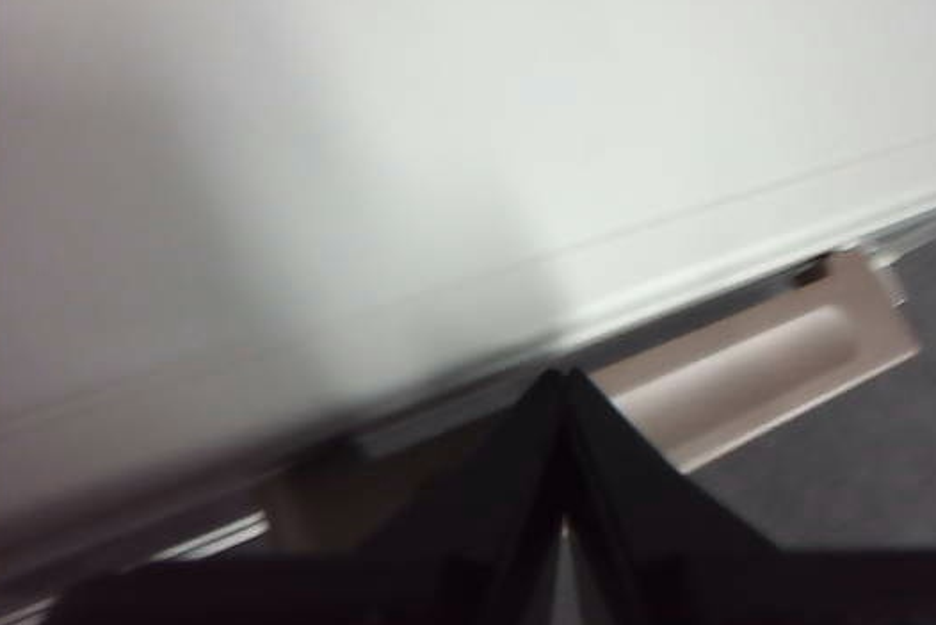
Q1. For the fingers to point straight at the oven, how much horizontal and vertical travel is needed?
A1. 8mm left / 48mm up

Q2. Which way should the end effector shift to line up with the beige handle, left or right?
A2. right

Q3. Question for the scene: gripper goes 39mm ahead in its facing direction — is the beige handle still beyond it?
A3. nope

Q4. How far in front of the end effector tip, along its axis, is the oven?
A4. 29mm

